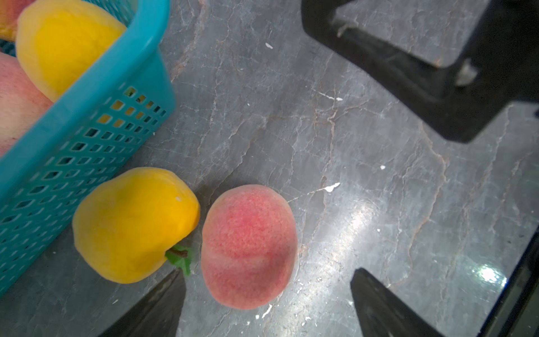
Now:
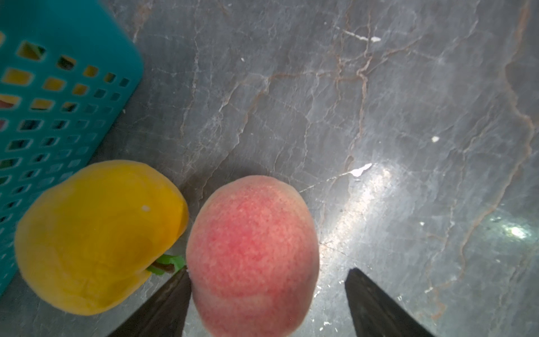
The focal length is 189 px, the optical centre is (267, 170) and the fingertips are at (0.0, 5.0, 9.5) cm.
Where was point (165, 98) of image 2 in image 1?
[188, 126]
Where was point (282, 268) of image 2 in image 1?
[277, 238]
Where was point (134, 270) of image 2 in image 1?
[163, 246]
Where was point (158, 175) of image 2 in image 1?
[181, 182]
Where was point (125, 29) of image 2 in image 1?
[168, 76]
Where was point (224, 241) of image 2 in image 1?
[239, 218]
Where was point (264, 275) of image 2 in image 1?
[265, 240]
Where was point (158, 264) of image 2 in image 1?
[175, 250]
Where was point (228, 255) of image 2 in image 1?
[242, 227]
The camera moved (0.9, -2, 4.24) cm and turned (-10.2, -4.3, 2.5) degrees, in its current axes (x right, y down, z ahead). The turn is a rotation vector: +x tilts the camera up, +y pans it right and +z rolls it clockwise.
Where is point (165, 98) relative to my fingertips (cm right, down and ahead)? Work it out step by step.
In image 1: (188, 126)
Lens distortion: small
Corrected for the turn = (188, 126) rotated by (10.2, 4.3, -2.5) degrees = (198, 94)
Parallax in x = 198 - 165 = 33 px
Pixels from centre = 198 - 267 = -69 px
Depth = (focal length * move right - pixels from centre * move ahead) / parallax = (189 * 0.9 - (-69) * 4.24) / 33 = (170.1 - (-292.56)) / 33 = 462.66 / 33 = 14.0 cm
Right of the camera ~ -7.6 cm
Down from the camera ~ -5.0 cm
From the fingertips = (right, down, depth) - fingertips = (-7.6, -5.0, 14.0) - (0.0, 5.0, 9.5) = (-7.6, -10.0, 4.5) cm
If I closed now, would that point be between the fingertips? no
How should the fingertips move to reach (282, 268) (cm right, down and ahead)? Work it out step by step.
In image 1: (277, 238)
Lens distortion: small
Corrected for the turn = (277, 238) rotated by (10.2, 4.3, -2.5) degrees = (293, 201)
Parallax in y = 201 - 268 = -67 px
Pixels from centre = 201 - 170 = 31 px
Depth = (focal length * move down - pixels from centre * move ahead) / parallax = (189 * (-2) - 31 * 4.24) / (-67) = (-378 - 131.44) / (-67) = -509.44 / (-67) = 7.6 cm
Right of the camera ~ 0.6 cm
Down from the camera ~ 3.7 cm
From the fingertips = (right, down, depth) - fingertips = (0.6, 3.7, 7.6) - (0.0, 5.0, 9.5) = (0.6, -1.3, -1.9) cm
If I closed now, would that point be between the fingertips? no
